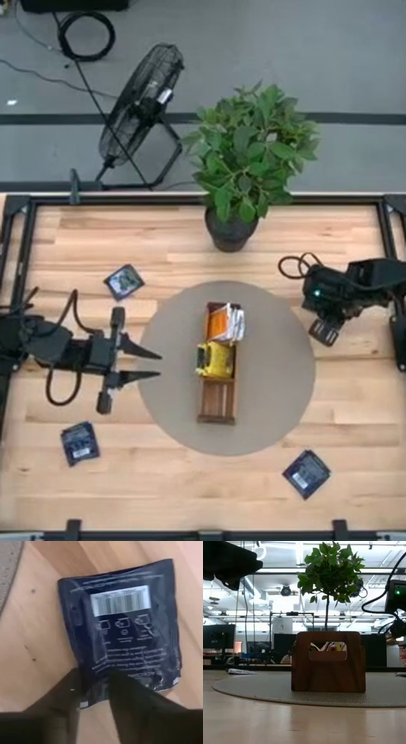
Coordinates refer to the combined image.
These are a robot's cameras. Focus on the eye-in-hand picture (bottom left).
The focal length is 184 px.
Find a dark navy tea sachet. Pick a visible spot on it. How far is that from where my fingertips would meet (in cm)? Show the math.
Where the fingertips would meet: pixel (96, 674), depth ≈ 10.9 cm
Dark navy tea sachet: pixel (131, 625), depth ≈ 9.2 cm
Forward = object depth - fingertip depth = 9.2 - 10.9 = -1.7 cm
Right of the fingertips ≈ 1.6 cm
Down from the fingertips ≈ -2.7 cm
Total distance = √(forward² + right² + down²) = √((-1.7)² + 1.6² + (-2.7)²) = 3.6 cm
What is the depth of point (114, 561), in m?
0.097
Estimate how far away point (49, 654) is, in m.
0.102
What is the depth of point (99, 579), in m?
0.088
